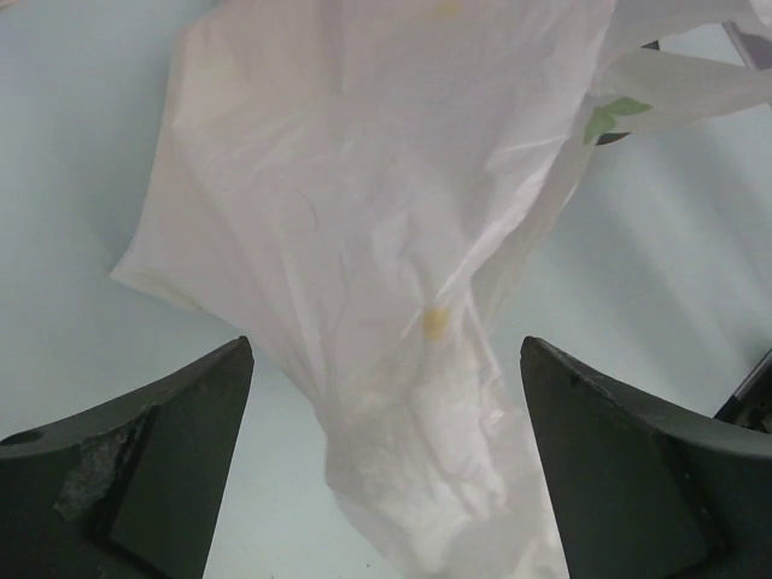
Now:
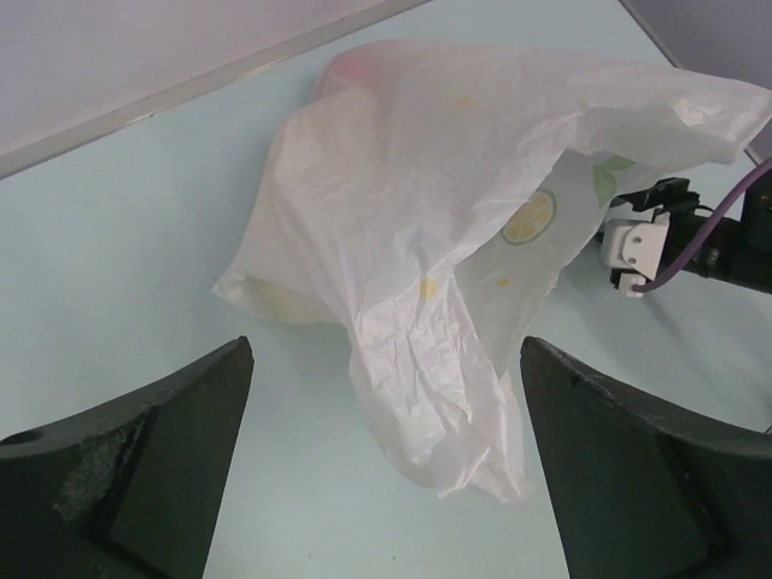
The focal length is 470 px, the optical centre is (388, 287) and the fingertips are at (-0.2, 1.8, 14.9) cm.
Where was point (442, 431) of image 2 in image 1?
[465, 518]
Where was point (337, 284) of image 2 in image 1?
[288, 328]
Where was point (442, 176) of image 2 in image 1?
[429, 117]
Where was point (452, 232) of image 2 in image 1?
[464, 217]
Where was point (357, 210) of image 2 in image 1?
[307, 187]
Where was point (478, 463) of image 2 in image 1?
[521, 564]
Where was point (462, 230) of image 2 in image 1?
[480, 213]
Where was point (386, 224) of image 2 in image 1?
[357, 212]
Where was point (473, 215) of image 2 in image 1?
[490, 177]
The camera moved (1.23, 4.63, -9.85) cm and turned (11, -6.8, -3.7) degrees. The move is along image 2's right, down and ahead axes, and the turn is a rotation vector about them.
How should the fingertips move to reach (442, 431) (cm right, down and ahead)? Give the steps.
Same point in image 1: (465, 518)
Lens distortion: small
Corrected for the turn = (465, 518) rotated by (-11, 6.8, 3.7) degrees = (517, 660)
Parallax in y = 660 − 431 = 229 px
Pixels from centre = 660 − 287 = 373 px
Depth = (focal length × move down − pixels from centre × move ahead) ÷ parallax = (470 × 4.63 − 373 × (-9.85)) ÷ 229 = (2176.1 − (-3674.05)) ÷ 229 = 5850.15 ÷ 229 = 25.5 cm
Right of the camera = (x − centre x) × depth ÷ focal length = (442 − 388) × 25.5 ÷ 470 = 2.9 cm
Down from the camera = (y − centre y) × depth ÷ focal length = (431 − 287) × 25.5 ÷ 470 = 7.8 cm
Offset = (right, down, depth) − fingertips = (2.9, 7.8, 25.5) − (-0.2, 1.8, 14.9) = (3.1, 6.0, 10.6) cm
Between the fingers? no
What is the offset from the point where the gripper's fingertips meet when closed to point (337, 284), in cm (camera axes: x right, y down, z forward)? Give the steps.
Same point in image 1: (288, 328)
Lens distortion: small
Corrected for the turn = (288, 328) rotated by (-11, 6.8, 3.7) degrees = (337, 415)
Parallax in y = 415 − 284 = 131 px
Pixels from centre = 415 − 287 = 128 px
Depth = (focal length × move down − pixels from centre × move ahead) ÷ parallax = (470 × 4.63 − 128 × (-9.85)) ÷ 131 = (2176.1 − (-1260.8)) ÷ 131 = 3436.9 ÷ 131 = 26.2 cm
Right of the camera = (x − centre x) × depth ÷ focal length = (337 − 388) × 26.2 ÷ 470 = -2.8 cm
Down from the camera = (y − centre y) × depth ÷ focal length = (284 − 287) × 26.2 ÷ 470 = -0.2 cm
Offset = (right, down, depth) − fingertips = (-2.8, -0.2, 26.2) − (-0.2, 1.8, 14.9) = (-2.6, -2.0, 11.3) cm
Between the fingers? no
